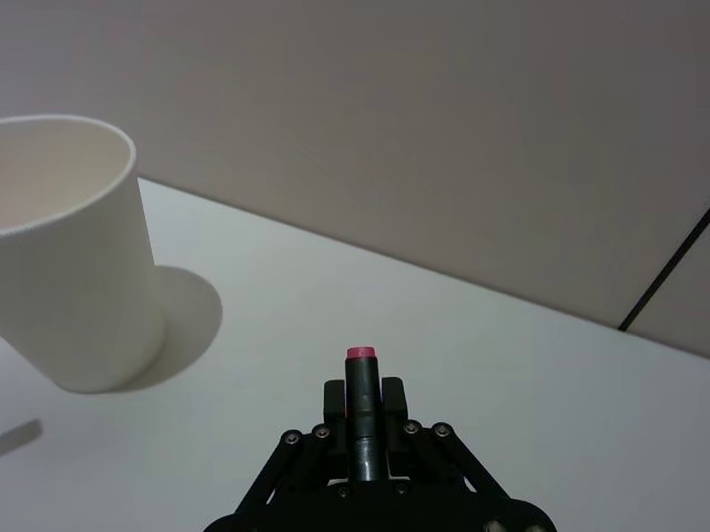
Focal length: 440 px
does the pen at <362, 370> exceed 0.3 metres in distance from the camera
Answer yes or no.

No

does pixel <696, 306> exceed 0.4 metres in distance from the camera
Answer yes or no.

No

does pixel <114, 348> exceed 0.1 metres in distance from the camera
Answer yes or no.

Yes

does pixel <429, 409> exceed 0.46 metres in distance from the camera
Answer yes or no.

No

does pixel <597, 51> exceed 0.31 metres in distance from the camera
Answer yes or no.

No

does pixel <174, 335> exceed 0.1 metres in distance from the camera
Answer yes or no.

Yes

